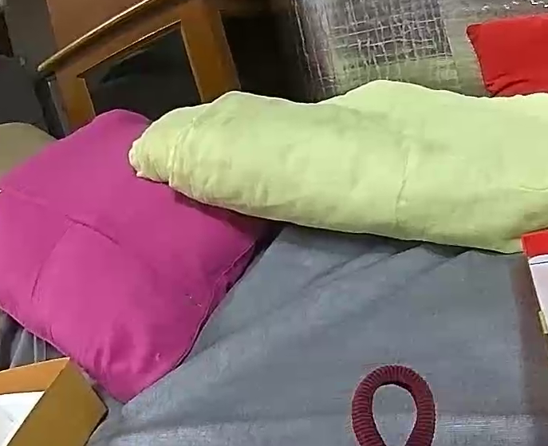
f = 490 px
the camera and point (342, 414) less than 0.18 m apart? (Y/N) N
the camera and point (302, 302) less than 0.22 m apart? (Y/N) N
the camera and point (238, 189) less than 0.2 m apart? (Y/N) N
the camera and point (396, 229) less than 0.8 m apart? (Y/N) Y
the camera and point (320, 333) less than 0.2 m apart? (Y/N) N
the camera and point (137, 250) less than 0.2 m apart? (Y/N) N
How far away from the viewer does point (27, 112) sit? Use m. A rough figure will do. approximately 4.00 m
